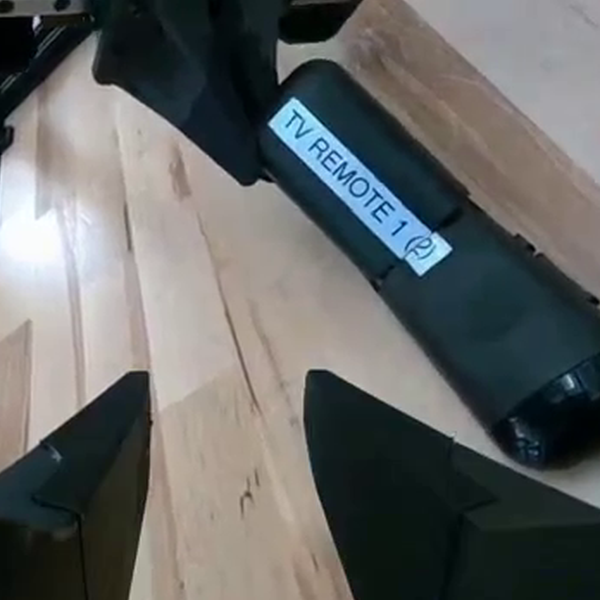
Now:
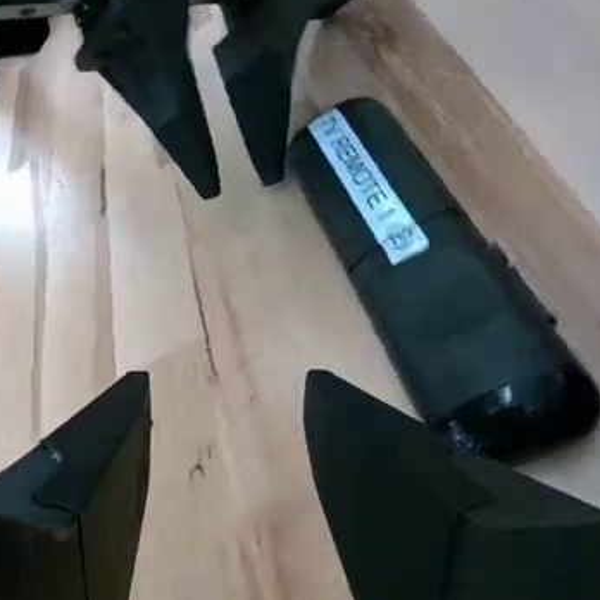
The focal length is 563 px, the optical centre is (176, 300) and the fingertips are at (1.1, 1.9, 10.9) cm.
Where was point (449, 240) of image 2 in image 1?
[470, 240]
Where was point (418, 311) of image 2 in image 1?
[452, 315]
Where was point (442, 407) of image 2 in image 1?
[503, 405]
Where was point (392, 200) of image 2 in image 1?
[400, 212]
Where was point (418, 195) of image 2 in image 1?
[425, 198]
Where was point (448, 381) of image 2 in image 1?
[501, 379]
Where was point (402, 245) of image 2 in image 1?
[425, 255]
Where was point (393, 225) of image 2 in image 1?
[411, 236]
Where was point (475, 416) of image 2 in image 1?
[538, 409]
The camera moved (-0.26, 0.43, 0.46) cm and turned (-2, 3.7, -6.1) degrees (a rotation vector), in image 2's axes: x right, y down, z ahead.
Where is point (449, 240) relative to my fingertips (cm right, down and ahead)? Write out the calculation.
Match in image 1: (470, 240)
Lens distortion: small
Without the rotation = (470, 240) rotated by (2, -3.7, 6.1) degrees = (432, 251)
Shift in x = 432 - 449 = -17 px
Pixels from centre = 432 - 176 = 256 px
Depth = (focal length × move right - pixels from centre × move ahead) / shift = (563 × (-0.26) - 256 × 0.46) / (-17) = (-146.38 - 117.76) / (-17) = -264.14 / (-17) = 15.5 cm
Right of the camera = (x - centre x) × depth / focal length = (449 - 176) × 15.5 / 563 = 7.5 cm
Down from the camera = (y - centre y) × depth / focal length = (240 - 300) × 15.5 / 563 = -1.7 cm
Offset = (right, down, depth) - fingertips = (7.5, -1.7, 15.5) - (1.1, 1.9, 10.9) = (6.4, -3.6, 4.6) cm
If I closed now, would that point be between the fingertips? no
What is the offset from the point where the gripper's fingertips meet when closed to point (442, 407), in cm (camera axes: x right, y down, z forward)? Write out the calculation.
Match in image 1: (503, 405)
Lens distortion: small
Without the rotation = (503, 405) rotated by (2, -3.7, 6.1) degrees = (443, 412)
Shift in y = 412 - 407 = 5 px, too small to triangulate
Depth ≈ 13.7 cm
Right of the camera = (x - centre x) × depth / focal length = (442 - 176) × 13.7 / 563 = 6.5 cm
Down from the camera = (y - centre y) × depth / focal length = (407 - 300) × 13.7 / 563 = 2.6 cm
Offset = (right, down, depth) - fingertips = (6.5, 2.6, 13.7) - (1.1, 1.9, 10.9) = (5.4, 0.7, 2.8) cm
If I closed now, would that point be between the fingertips? no
